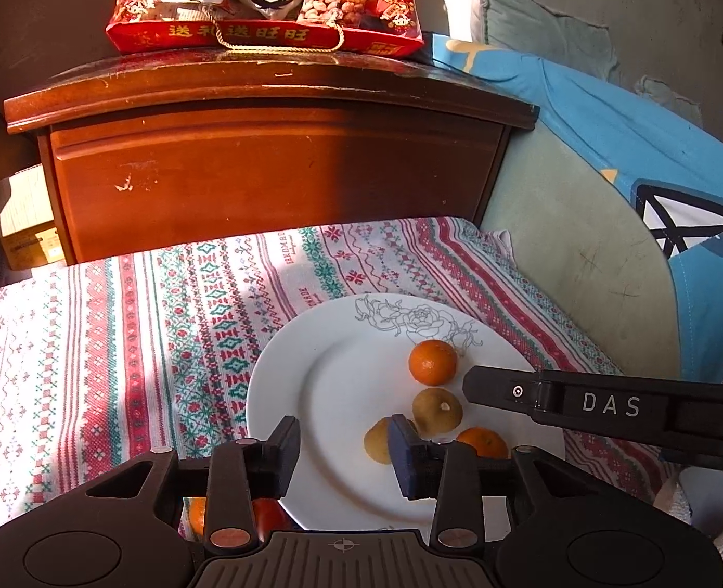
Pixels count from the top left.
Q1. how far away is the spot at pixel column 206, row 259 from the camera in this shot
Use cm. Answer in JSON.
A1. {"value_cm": 30.7}

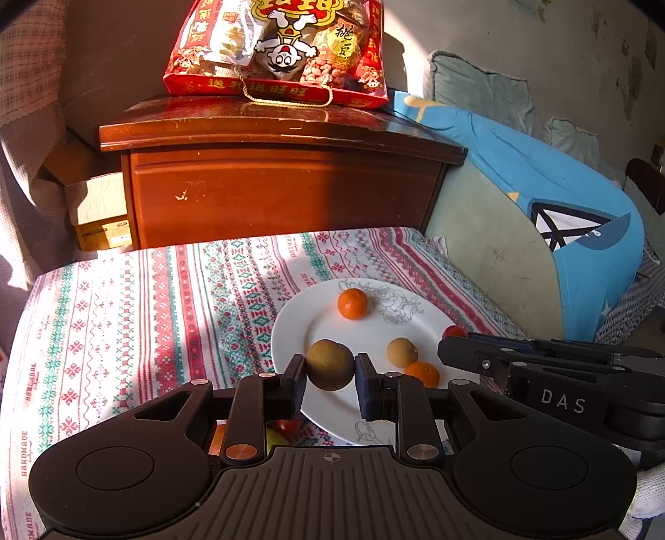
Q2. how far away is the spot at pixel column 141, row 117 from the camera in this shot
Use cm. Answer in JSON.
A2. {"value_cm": 26.1}

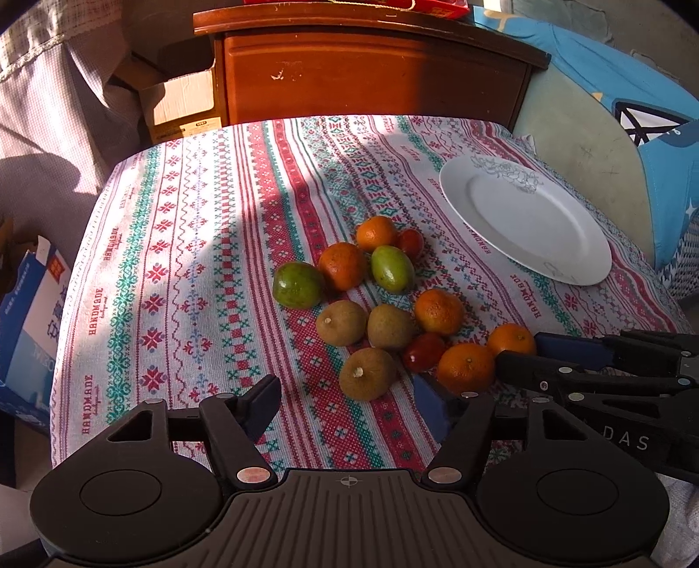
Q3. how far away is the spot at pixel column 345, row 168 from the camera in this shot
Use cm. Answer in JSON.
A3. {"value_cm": 30.4}

